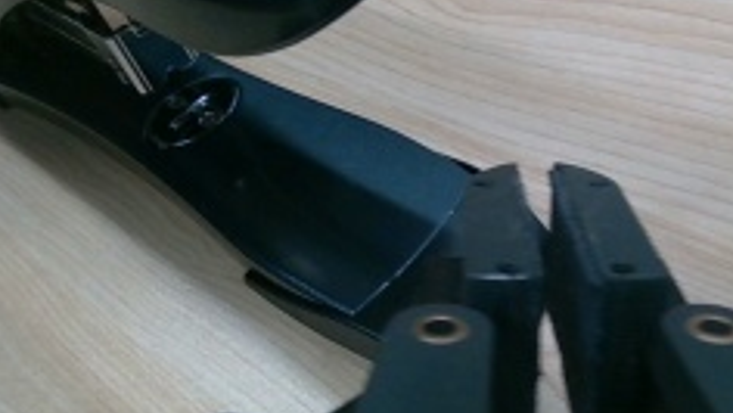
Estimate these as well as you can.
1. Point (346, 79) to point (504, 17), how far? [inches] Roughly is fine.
2 in
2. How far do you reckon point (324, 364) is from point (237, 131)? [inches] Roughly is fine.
3 in
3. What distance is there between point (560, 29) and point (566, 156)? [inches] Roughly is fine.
2 in
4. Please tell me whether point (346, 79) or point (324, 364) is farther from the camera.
point (346, 79)
